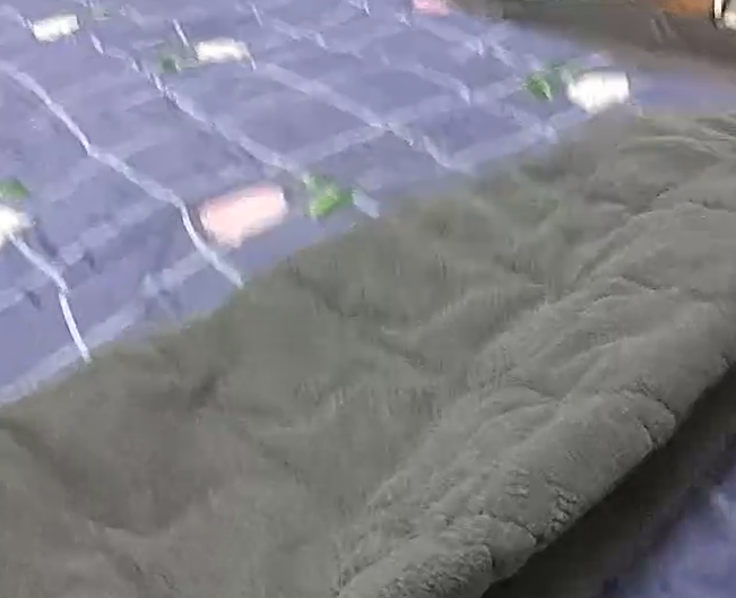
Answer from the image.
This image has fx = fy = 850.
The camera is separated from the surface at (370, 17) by 61.6 centimeters.
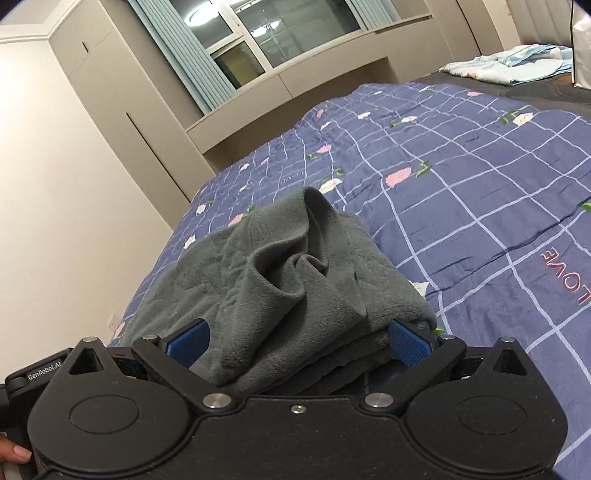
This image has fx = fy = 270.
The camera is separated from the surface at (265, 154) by 100.7 centimeters.
